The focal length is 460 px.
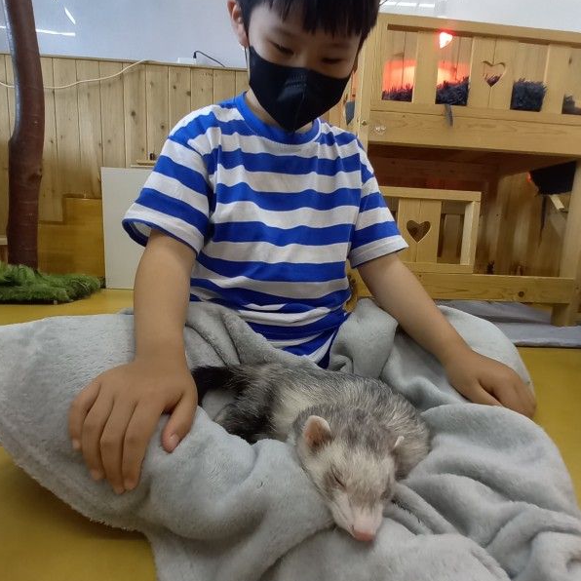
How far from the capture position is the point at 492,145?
1.38 m

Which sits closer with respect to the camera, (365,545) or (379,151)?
(365,545)

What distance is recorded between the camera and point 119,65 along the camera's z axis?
238 cm

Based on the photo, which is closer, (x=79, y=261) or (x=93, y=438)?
(x=93, y=438)

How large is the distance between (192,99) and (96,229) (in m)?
0.88

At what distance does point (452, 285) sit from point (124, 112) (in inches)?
77.0

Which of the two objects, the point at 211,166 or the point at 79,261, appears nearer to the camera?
the point at 211,166

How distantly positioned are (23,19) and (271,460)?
220 cm

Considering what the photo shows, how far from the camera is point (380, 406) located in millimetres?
546

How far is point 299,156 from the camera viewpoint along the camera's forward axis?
72cm

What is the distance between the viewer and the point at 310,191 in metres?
0.72

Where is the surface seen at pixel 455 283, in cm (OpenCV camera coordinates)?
(52, -2, 144)

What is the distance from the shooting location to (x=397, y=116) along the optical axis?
1.35 meters

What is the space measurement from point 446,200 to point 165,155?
1.02 metres

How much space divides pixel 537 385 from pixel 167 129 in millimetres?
2221

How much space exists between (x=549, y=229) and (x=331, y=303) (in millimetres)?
1694

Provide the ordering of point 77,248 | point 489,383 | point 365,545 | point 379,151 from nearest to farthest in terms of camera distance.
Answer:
point 365,545 < point 489,383 < point 379,151 < point 77,248

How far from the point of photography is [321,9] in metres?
0.54

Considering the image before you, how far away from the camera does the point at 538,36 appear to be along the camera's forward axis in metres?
1.34

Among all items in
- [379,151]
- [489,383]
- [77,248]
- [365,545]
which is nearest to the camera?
[365,545]

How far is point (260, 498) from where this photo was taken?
37 centimetres

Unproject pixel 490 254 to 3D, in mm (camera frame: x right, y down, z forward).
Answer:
(937, -166, 2138)

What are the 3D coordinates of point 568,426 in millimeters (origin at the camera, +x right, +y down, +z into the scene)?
(460, 225, 753)
